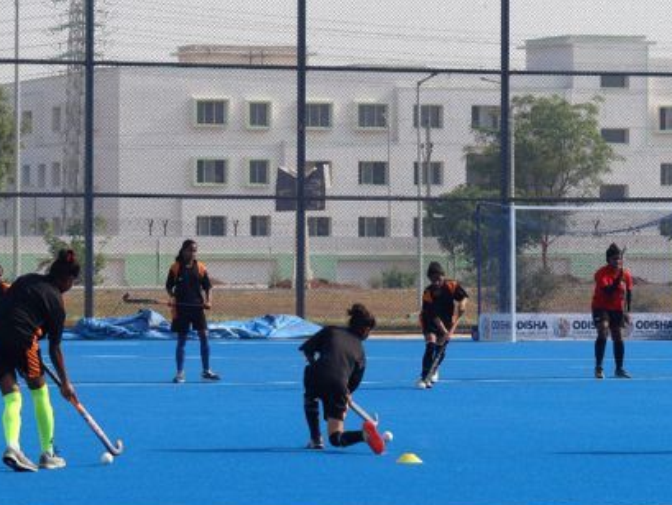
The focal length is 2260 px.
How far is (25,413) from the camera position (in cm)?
2044

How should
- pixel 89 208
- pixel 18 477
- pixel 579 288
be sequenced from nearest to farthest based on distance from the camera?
pixel 18 477
pixel 89 208
pixel 579 288

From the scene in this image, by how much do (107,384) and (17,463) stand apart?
10.1 meters

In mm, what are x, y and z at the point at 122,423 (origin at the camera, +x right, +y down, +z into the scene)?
(-1844, 1476, 19454)

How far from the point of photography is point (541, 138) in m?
75.2

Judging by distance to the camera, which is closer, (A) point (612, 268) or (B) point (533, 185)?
(A) point (612, 268)

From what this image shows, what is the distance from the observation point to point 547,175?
7510cm

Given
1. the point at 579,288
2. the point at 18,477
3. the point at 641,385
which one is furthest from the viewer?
the point at 579,288

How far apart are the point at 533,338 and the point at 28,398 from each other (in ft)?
50.7

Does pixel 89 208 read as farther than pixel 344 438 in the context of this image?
Yes

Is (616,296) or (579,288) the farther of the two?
(579,288)

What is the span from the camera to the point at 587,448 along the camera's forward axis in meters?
17.4

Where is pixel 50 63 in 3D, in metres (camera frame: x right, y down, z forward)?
(-4.60, -3.04, 36.25)

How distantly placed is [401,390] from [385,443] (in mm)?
6991

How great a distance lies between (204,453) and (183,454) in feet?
0.68

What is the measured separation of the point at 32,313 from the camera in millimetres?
15306

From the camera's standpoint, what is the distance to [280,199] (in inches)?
1437

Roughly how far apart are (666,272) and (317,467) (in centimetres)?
5822

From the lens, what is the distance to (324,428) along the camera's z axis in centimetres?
1857

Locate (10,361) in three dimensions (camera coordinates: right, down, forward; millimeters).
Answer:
(-2213, 738, 15306)

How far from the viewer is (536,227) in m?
39.9

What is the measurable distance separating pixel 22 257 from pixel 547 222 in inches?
1328

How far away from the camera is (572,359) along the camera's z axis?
103 feet
